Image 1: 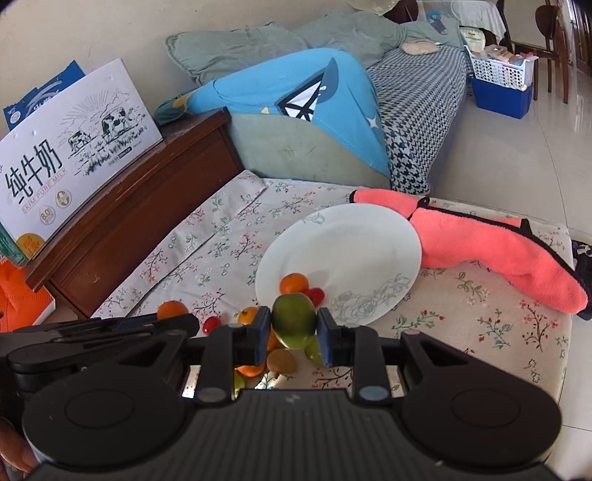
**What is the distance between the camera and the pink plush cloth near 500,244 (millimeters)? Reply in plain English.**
Depth: 225 millimeters.

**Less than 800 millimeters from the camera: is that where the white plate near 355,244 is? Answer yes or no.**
yes

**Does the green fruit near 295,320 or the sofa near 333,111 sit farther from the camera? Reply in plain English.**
The sofa is further away.

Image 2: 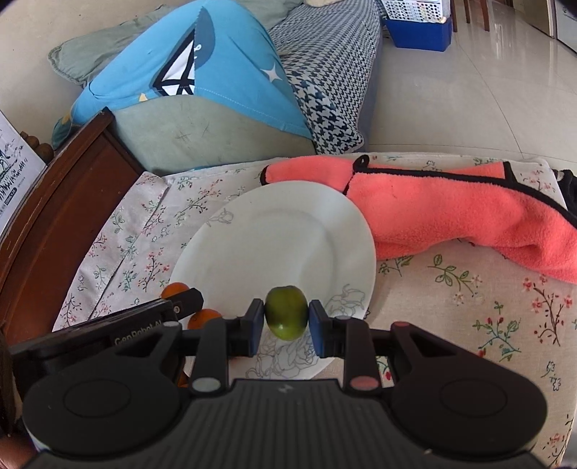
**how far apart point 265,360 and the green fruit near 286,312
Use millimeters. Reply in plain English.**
About 74 millimeters, straight-line.

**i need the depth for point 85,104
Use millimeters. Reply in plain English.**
It's 343 millimeters away.

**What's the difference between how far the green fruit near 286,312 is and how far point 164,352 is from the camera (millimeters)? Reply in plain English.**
Looks like 62 millimeters.

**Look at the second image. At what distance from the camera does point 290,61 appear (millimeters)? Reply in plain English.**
Roughly 406 millimeters from the viewpoint.

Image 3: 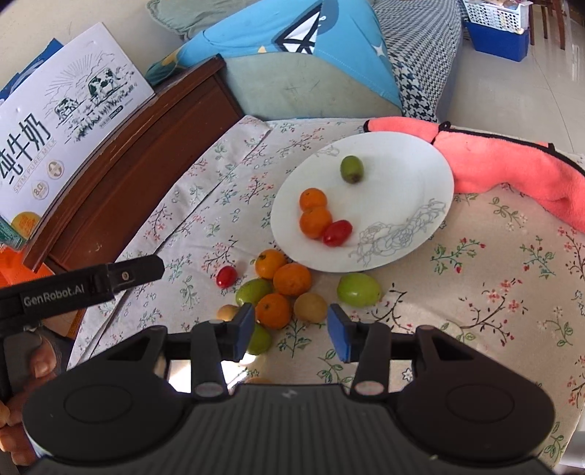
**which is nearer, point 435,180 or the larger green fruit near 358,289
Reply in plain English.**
The larger green fruit near 358,289 is closest.

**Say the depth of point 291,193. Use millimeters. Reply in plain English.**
332 millimeters or so.

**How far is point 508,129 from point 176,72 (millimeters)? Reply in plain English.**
Roughly 1039 millimeters.

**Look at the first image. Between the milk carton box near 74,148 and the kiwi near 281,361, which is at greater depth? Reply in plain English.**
Probably the milk carton box.

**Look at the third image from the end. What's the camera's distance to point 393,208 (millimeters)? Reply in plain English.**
Looks like 354 millimeters.

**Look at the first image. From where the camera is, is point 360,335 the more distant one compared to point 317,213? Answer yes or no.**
no

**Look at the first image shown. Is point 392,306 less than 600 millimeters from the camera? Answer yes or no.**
yes

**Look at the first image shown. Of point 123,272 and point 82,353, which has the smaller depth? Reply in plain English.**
Point 82,353.

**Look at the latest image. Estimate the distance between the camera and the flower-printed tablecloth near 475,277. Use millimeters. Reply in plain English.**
190 millimeters, roughly.

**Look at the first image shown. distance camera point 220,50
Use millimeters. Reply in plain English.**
Somewhere near 679 millimeters.

